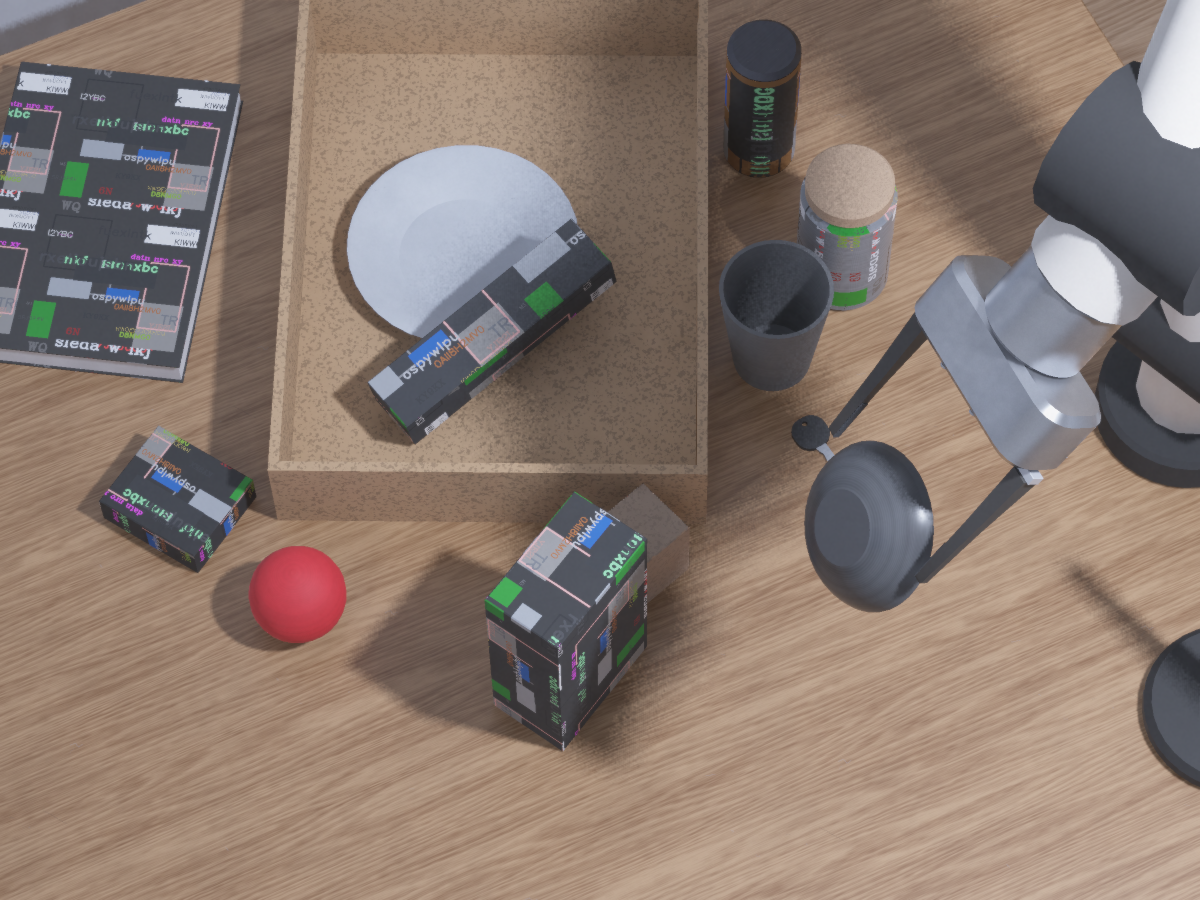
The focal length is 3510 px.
### Pick the farther one: the can at <761, 98> or the bowl at <869, 526>.
the can

### what depth is the box at <568, 620> at
7.3 ft

### Point <815, 482> is how far from the camera?
6.8 ft

### Which is further off, point <848, 546> or point <918, 445>?
point <918, 445>

### How far back from the lens is point <346, 17>?
8.5 ft

### Quick one: depth of point <323, 613>?
7.8 ft

### Checking: how far is point <337, 52> from my camera right now?
8.7 ft

